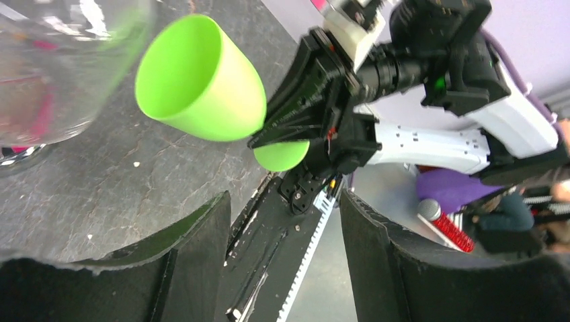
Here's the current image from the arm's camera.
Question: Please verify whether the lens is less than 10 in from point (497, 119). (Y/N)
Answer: N

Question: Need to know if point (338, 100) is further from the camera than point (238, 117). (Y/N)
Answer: Y

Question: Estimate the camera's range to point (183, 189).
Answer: 15.6 in

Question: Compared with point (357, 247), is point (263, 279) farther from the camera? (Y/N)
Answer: Y

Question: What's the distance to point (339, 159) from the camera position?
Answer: 17.9 in

